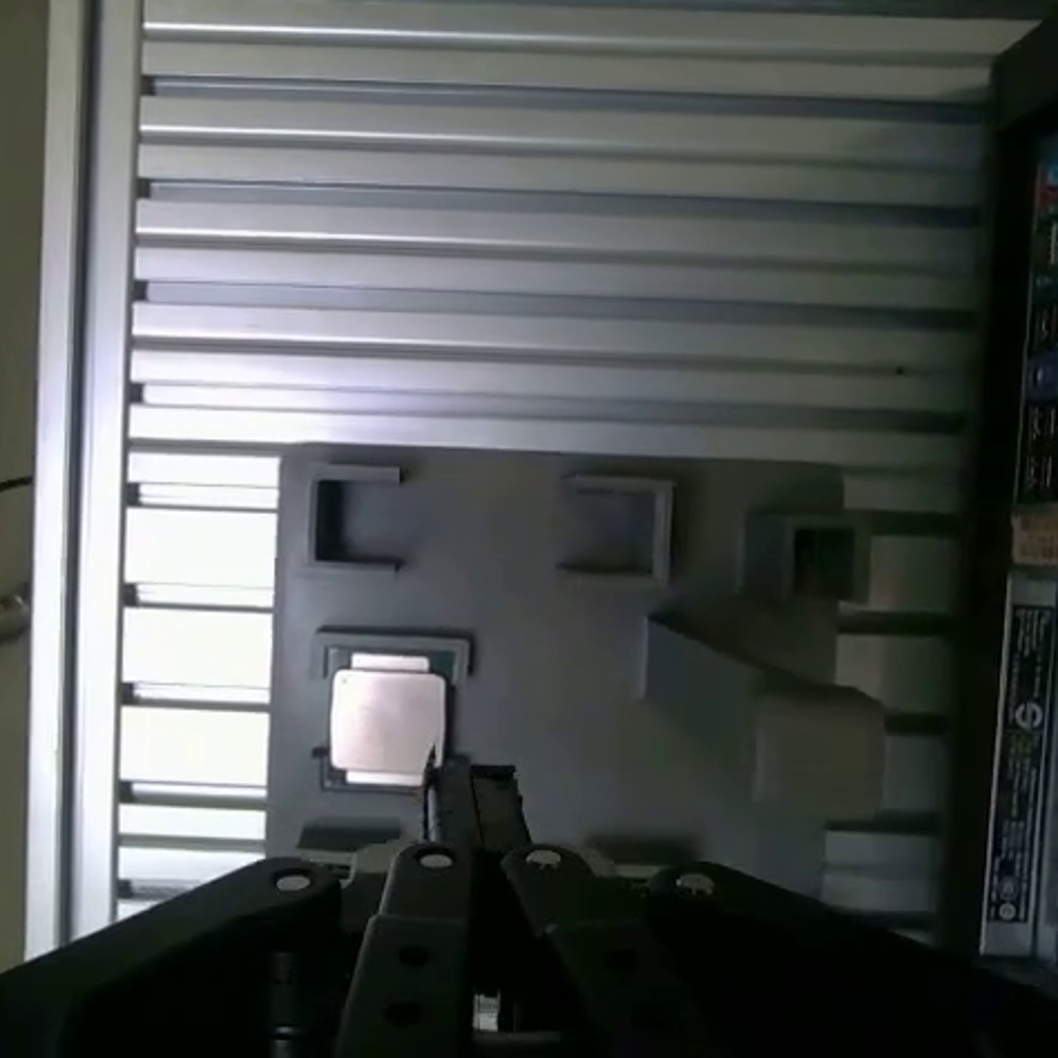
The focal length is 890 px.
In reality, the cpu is 4 cm wide.
